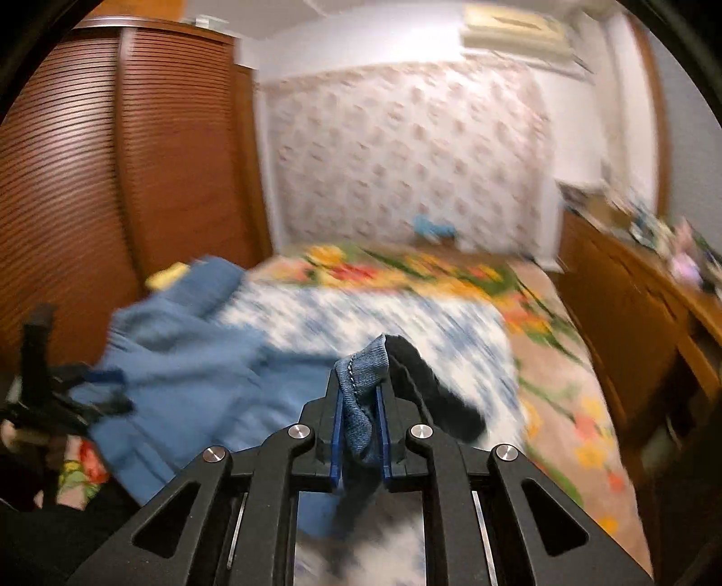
[request] What is the depth value of the spot at pixel <295, 161>? [feet] Round it.
[reply] Approximately 7 feet
[request] Along the viewing direction, how far away is the spot at pixel <389, 159>? [feet] Round it.
[reply] Approximately 6 feet
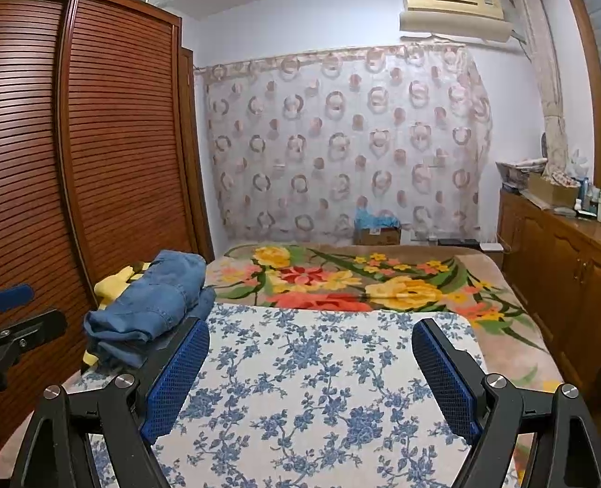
[request] What is the depth value of the spot at pixel <225, 147>? [feet] Round it.
[reply] Approximately 7 feet
[request] Along the viewing direction, how far away is the spot at pixel <96, 53>? [feet] Round it.
[reply] Approximately 2 feet
